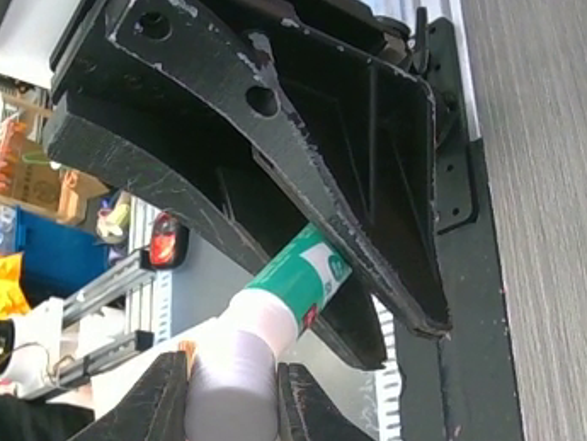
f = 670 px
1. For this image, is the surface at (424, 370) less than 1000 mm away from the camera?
Yes
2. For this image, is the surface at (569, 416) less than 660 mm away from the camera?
Yes
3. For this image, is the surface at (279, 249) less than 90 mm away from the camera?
No
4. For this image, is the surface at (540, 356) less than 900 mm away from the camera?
Yes
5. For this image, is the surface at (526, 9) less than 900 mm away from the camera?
Yes
